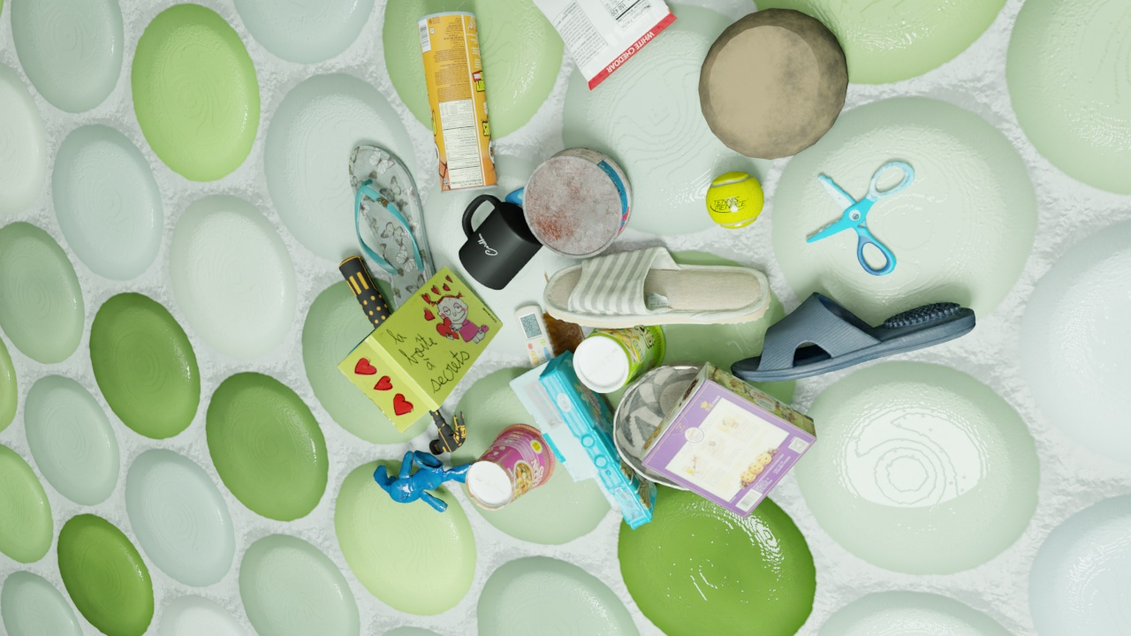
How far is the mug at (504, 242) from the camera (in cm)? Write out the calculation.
Edges: (521, 207), (464, 269)
Actual size across the line of sight ≈ 11.0 cm
Size in pixels = √((521 − 464)² + (269 − 207)²) = 84 px
Focal length ≈ 810 px
Depth = focal length × actual size ÷ size in pixels = 810 × 11.0 ÷ 84 = 106.1 cm
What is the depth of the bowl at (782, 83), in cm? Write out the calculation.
Edges: (773, 8), (773, 159)
Actual size across the line of sight ≈ 16.5 cm
Size in pixels = 159 − 8 = 151 px
Depth = focal length × actual size ÷ size in pixels = 810 × 16.5 ÷ 151 = 88.5 cm
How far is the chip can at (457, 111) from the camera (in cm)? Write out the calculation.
Edges: (444, 12), (469, 188)
Actual size across the line of sight ≈ 22.7 cm
Size in pixels = √((469 − 444)² + (188 − 12)²) = 178 px
Depth = focal length × actual size ÷ size in pixels = 810 × 22.7 ÷ 178 = 103.3 cm
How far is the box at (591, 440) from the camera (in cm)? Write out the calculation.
Edges: (539, 365), (642, 525)
Actual size across the line of sight ≈ 24.8 cm
Size in pixels = √((642 − 539)² + (525 − 365)²) = 190 px
Depth = focal length × actual size ÷ size in pixels = 810 × 24.8 ÷ 190 = 105.7 cm
